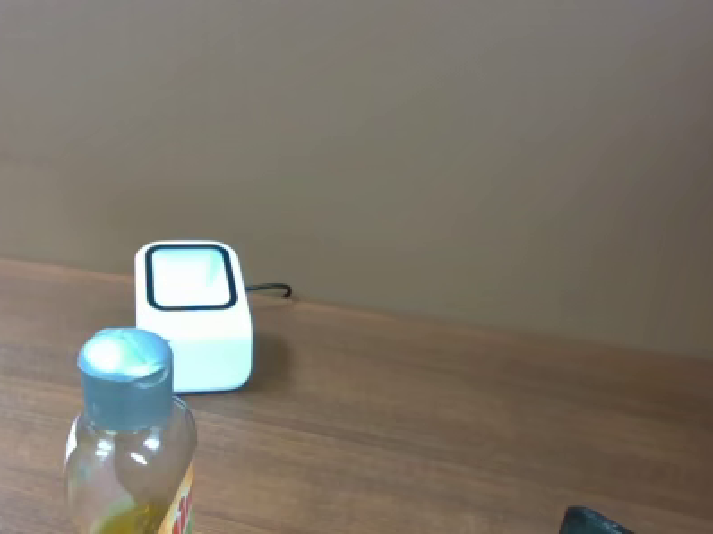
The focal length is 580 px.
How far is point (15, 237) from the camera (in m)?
0.697
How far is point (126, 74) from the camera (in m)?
0.587
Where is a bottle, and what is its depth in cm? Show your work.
Location: (131, 457)
Endpoints: (67, 487), (190, 486)
Span in pixels = sqrt((190 - 67)**2 + (487 - 486)**2) = 123 px
Physical span ~ 4.3 cm
Distance = focal length * physical span / span in pixels = 580 * 4.3 / 123 = 20.3 cm
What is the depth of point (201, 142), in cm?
59.9
